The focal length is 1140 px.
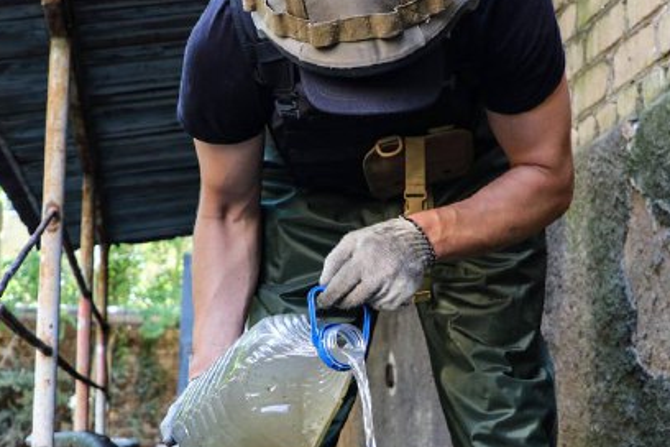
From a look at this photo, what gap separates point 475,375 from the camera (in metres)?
2.45

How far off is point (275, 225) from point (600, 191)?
101 cm

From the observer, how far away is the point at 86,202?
6.02m

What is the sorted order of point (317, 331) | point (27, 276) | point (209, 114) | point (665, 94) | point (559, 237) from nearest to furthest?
point (317, 331) → point (209, 114) → point (665, 94) → point (559, 237) → point (27, 276)

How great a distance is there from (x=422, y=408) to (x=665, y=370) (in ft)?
6.70

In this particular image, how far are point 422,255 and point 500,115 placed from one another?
396 mm

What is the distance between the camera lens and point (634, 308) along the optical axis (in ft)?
9.39

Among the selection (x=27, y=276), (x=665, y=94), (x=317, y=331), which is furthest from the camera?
(x=27, y=276)

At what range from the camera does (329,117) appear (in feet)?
7.29

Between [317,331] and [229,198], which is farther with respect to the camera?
[229,198]

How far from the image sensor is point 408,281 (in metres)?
2.00

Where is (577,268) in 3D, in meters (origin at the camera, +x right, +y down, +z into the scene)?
(0.70, 0.13, 3.28)

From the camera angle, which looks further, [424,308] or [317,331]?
[424,308]

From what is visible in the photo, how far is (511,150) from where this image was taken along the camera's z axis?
7.59 feet

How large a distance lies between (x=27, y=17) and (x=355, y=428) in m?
3.10

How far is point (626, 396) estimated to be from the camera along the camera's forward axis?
114 inches

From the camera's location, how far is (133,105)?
5419 millimetres

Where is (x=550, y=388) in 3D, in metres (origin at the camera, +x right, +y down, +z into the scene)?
(0.47, 0.36, 2.47)

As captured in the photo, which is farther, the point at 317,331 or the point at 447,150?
the point at 447,150

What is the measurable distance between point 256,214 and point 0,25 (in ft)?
7.15

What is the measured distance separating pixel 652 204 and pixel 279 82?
42.1 inches

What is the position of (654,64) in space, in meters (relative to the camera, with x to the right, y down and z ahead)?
(0.81, -0.40, 2.93)

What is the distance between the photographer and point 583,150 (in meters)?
3.33
